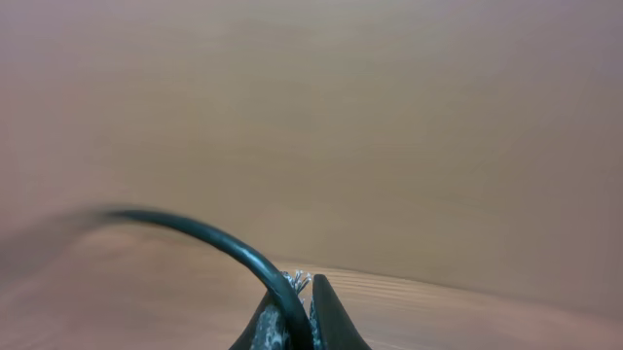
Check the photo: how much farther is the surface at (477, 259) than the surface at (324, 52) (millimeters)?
118 mm

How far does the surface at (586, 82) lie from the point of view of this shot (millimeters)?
379 mm

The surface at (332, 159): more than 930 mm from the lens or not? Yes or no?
no

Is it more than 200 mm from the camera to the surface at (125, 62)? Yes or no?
yes

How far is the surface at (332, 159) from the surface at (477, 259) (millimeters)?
309 mm

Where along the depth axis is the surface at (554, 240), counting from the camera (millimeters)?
497 mm

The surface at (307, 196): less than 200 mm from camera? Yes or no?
no

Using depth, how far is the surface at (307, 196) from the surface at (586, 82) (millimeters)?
411 mm

